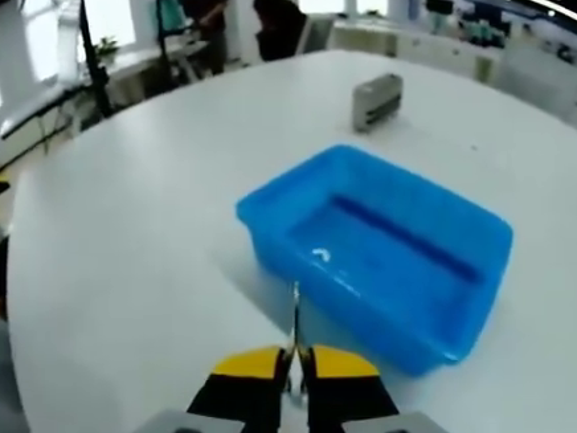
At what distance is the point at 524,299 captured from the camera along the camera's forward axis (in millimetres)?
166

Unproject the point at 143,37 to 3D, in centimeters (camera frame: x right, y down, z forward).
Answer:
(-212.7, -257.0, 307.1)

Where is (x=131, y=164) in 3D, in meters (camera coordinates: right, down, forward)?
(-0.229, -0.073, 0.359)

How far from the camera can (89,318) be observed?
0.179 metres

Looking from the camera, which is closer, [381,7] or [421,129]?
[421,129]

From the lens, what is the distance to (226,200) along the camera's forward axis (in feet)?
0.928

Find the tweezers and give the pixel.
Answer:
(295,323)

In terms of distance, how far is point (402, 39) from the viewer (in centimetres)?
203.9

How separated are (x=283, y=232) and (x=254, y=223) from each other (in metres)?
0.065

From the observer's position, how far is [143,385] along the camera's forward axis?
144 millimetres

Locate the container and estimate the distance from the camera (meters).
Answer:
[396, 323], 0.124 meters

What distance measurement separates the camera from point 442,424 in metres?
0.115

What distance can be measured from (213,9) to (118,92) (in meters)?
1.340

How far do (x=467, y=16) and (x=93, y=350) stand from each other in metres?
5.717

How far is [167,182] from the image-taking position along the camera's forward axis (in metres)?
0.316

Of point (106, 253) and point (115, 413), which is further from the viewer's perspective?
point (106, 253)

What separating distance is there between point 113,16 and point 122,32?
30.7 cm

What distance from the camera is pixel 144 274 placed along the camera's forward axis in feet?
0.702

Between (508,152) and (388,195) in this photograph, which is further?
(508,152)
